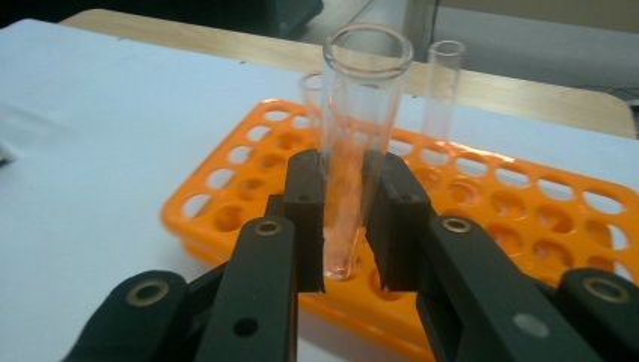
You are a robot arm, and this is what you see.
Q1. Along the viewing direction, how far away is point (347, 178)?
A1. 3.1 in

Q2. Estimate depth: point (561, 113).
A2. 12.9 in

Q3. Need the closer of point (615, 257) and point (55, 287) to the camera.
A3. point (615, 257)

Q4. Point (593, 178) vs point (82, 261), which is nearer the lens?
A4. point (593, 178)

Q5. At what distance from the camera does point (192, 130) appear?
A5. 12.0 in

